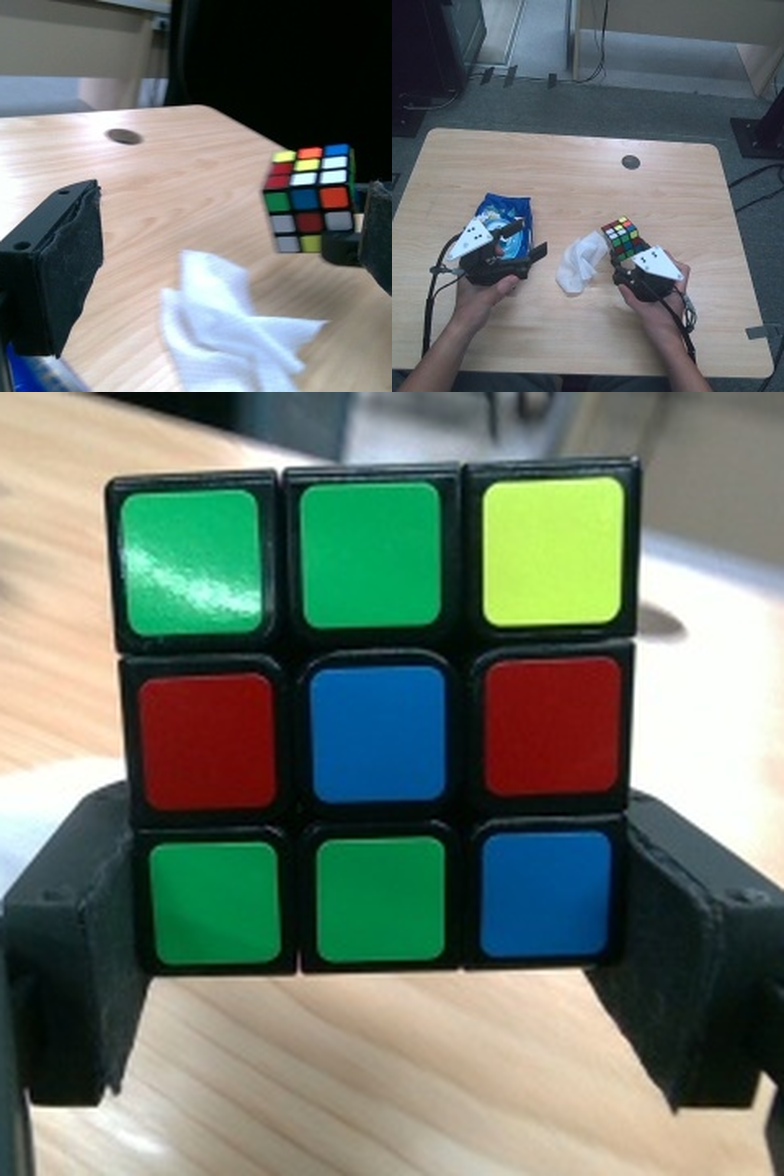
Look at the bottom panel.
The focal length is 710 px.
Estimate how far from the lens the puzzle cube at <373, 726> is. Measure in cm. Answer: 8
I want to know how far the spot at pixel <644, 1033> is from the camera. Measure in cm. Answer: 8
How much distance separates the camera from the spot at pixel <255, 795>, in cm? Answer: 8
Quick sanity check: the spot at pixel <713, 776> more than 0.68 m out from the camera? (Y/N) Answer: N
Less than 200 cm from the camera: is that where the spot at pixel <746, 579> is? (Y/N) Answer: Y
